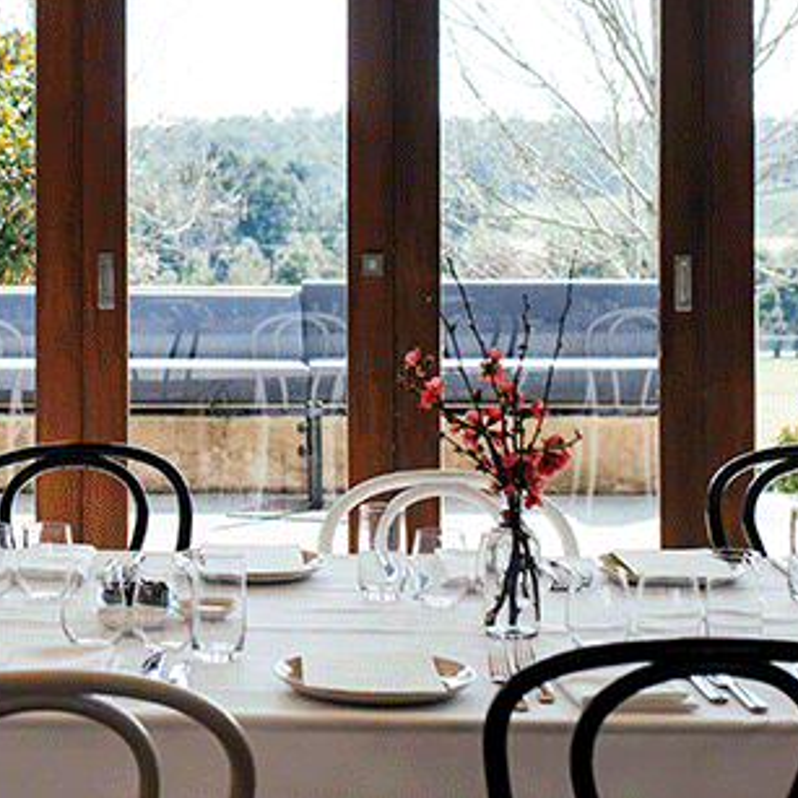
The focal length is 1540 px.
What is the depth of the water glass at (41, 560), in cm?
234.8
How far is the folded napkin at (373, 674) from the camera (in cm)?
194.5
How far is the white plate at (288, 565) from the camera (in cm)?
246.4
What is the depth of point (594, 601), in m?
2.299
